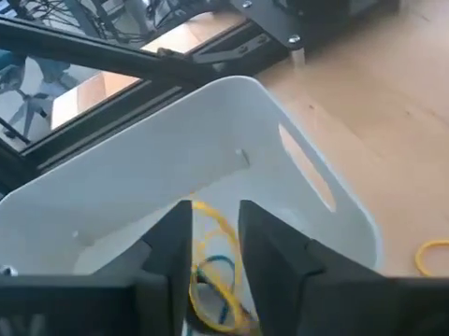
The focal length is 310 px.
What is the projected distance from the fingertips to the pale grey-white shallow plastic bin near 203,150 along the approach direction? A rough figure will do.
Roughly 11 centimeters
